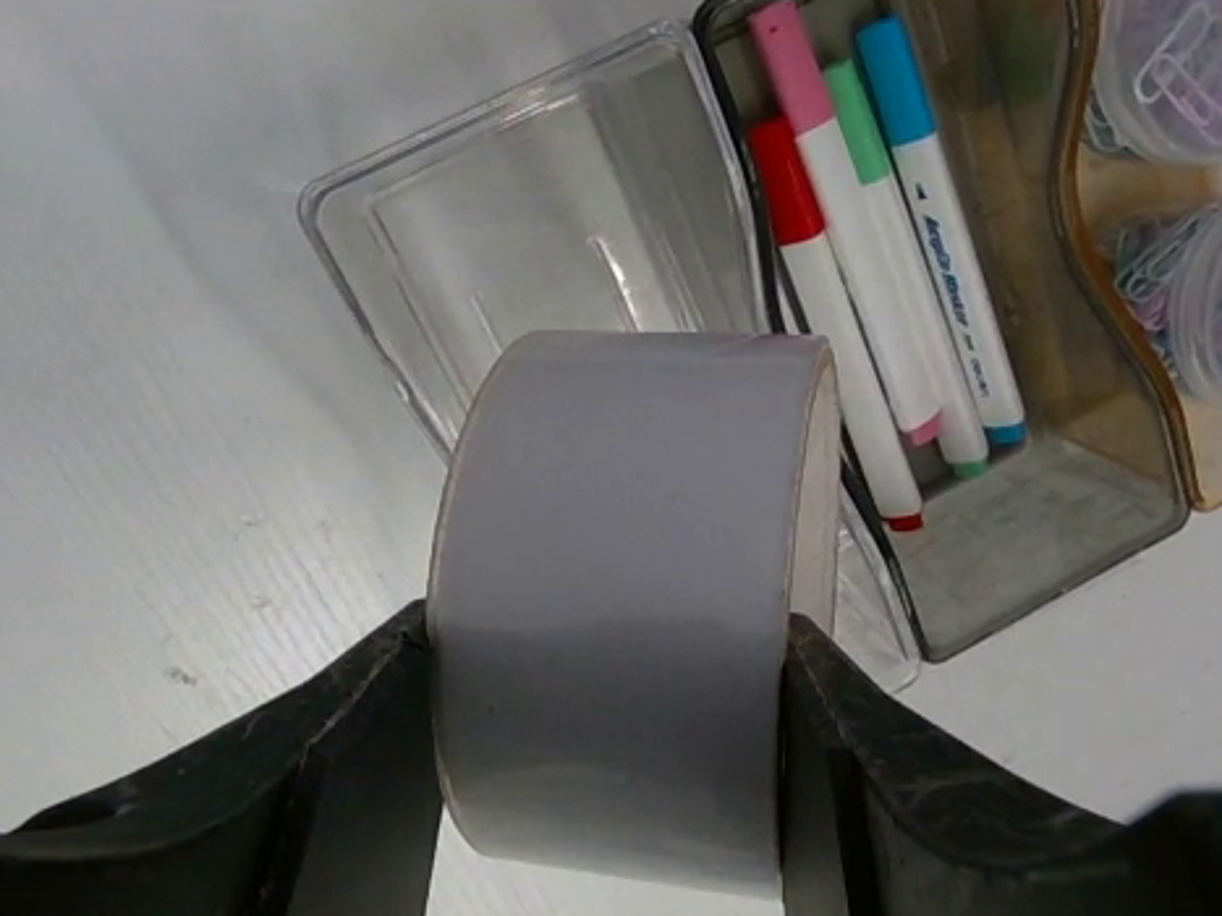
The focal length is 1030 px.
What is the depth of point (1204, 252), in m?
0.26
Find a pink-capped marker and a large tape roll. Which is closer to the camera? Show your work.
Pink-capped marker: pixel (778, 27), depth ≈ 24.3 cm
Large tape roll: pixel (637, 524), depth ≈ 12.8 cm
Depths: 12.8 < 24.3
Answer: large tape roll
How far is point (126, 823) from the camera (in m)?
0.07
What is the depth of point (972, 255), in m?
0.28
